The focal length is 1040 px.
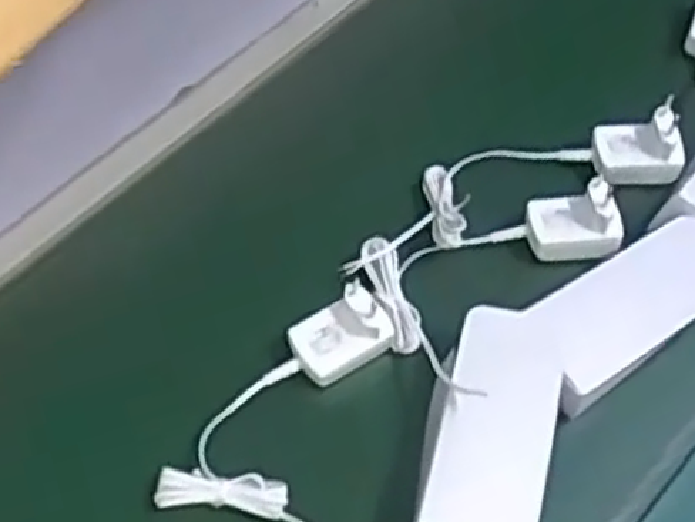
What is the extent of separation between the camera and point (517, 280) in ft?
2.29

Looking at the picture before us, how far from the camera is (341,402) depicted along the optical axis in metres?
0.65

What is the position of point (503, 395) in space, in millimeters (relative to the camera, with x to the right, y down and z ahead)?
(90, 78, 602)

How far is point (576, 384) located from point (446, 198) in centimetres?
16.5

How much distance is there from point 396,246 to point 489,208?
0.247ft

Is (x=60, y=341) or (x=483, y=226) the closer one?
(x=60, y=341)

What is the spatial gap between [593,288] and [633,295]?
2.5 cm

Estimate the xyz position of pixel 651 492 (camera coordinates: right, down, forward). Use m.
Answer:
(0.181, 0.138, 0.619)

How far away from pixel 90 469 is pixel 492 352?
243 mm

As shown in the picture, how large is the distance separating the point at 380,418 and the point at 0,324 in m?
0.23

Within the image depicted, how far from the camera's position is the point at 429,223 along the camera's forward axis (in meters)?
0.70

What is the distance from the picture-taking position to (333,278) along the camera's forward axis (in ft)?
2.19

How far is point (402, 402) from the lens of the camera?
0.65 m

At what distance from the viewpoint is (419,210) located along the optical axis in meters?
0.71

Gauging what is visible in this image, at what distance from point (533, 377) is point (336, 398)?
0.12m

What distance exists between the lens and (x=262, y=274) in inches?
25.52

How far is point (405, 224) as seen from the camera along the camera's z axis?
703 millimetres

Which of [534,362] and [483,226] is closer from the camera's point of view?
[534,362]

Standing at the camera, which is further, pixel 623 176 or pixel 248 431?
pixel 623 176

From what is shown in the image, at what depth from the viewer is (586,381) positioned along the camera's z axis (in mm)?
613

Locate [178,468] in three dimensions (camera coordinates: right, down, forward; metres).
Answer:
(-0.098, 0.121, 0.604)
